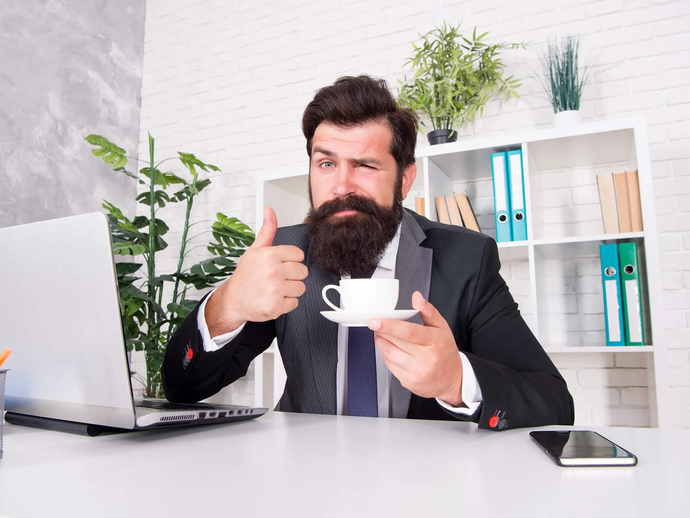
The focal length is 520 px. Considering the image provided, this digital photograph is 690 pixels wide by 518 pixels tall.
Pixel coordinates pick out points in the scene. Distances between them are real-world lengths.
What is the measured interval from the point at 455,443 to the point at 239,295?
0.44 metres

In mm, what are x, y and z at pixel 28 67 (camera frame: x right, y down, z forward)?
(-1652, -999, 2728)

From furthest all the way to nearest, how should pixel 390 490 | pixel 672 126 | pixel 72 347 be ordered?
1. pixel 672 126
2. pixel 72 347
3. pixel 390 490

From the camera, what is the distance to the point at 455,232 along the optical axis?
1.44 meters

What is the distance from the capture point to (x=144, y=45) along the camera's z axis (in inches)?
142

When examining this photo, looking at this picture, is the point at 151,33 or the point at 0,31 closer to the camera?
the point at 0,31

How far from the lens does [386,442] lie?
736mm

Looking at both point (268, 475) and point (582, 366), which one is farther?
point (582, 366)

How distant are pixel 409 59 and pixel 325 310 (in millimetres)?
1604

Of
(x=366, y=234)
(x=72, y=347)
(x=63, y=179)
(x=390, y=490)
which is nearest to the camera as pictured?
(x=390, y=490)

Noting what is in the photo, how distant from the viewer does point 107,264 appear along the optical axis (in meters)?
0.68

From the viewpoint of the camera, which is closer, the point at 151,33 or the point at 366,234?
the point at 366,234

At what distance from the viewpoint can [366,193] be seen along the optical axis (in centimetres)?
150

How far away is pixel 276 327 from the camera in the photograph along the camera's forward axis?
1.43 meters

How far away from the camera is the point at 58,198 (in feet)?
9.39

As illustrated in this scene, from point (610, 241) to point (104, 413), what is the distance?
6.14ft

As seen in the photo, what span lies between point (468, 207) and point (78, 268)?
1765mm

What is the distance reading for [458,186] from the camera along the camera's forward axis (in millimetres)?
2531

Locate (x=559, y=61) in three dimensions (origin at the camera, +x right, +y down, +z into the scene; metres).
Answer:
(0.95, -0.88, 2.33)

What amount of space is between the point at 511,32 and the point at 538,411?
7.09 ft

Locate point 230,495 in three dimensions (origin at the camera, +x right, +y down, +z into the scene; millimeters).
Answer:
(-111, 228, 505)

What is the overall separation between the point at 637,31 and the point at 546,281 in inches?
45.7

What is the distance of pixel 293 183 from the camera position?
2.62 m
